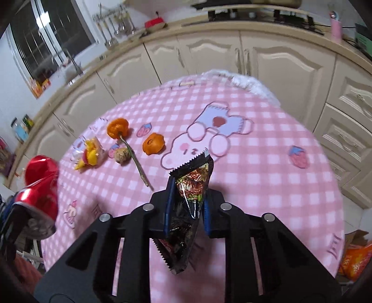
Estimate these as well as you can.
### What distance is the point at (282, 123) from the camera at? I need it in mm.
165 mm

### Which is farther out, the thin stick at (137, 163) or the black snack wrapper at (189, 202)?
The thin stick

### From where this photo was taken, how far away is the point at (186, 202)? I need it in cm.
9.3 cm

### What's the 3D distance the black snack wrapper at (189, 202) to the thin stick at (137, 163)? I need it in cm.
12.3 cm

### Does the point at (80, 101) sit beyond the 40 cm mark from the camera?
Yes

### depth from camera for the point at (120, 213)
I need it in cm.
15.2 cm

